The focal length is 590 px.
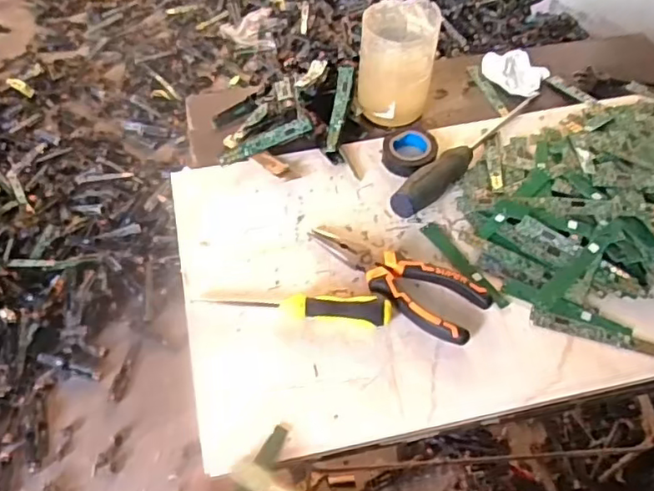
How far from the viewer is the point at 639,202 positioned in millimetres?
487

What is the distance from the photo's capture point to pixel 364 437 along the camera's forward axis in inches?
16.21

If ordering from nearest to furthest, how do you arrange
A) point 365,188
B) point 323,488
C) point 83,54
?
1. point 365,188
2. point 323,488
3. point 83,54

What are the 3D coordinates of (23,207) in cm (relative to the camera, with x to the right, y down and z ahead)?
(-52.7, -6.6, 100.7)

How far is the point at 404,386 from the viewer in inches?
17.13

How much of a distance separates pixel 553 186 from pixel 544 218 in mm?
44

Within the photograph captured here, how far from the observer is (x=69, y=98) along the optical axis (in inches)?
48.35

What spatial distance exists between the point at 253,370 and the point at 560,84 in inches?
17.57

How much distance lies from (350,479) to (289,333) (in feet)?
1.45

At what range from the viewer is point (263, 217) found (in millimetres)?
528

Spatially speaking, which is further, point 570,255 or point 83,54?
point 83,54

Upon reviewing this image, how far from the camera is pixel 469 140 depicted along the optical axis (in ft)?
1.91

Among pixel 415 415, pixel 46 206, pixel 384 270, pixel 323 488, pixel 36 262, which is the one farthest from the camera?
pixel 46 206

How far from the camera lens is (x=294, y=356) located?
17.52 inches

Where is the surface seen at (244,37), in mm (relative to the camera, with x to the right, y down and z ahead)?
(-187, -474, 1343)

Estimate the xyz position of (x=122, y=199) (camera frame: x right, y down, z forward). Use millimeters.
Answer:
(-373, -84, 1064)

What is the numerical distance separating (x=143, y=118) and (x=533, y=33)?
82.0cm

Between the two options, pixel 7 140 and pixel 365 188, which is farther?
pixel 7 140

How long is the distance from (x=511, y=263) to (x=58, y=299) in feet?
2.32

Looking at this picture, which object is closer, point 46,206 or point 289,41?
point 46,206

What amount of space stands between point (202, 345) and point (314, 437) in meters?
0.11

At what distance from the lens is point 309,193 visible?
1.790ft

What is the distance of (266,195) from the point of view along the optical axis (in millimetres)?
542
